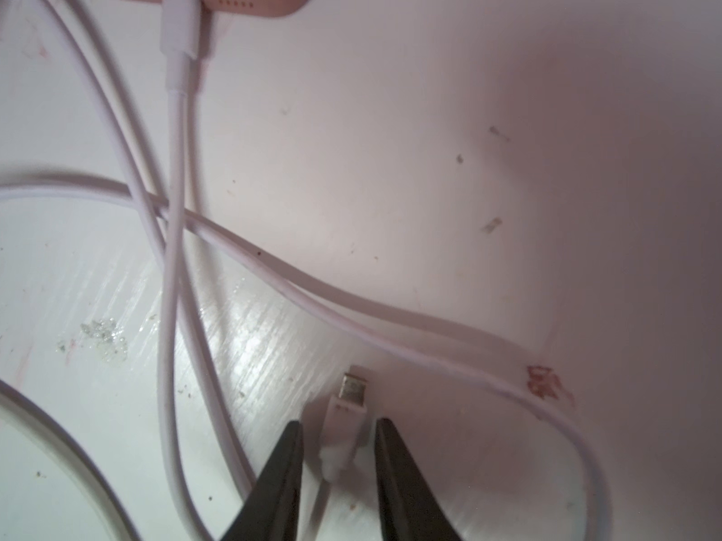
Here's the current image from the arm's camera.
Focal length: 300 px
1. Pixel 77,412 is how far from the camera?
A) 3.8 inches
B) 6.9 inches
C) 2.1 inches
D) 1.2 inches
A) 3.8 inches
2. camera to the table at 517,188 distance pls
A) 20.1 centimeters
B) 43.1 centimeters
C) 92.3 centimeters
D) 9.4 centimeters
D) 9.4 centimeters
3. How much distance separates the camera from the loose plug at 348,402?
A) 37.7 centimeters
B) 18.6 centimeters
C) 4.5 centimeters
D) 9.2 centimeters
D) 9.2 centimeters
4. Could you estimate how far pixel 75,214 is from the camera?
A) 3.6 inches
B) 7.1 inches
A) 3.6 inches
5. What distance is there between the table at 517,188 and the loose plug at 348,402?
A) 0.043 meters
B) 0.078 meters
B) 0.078 meters
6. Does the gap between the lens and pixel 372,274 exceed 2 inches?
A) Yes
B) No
A) Yes
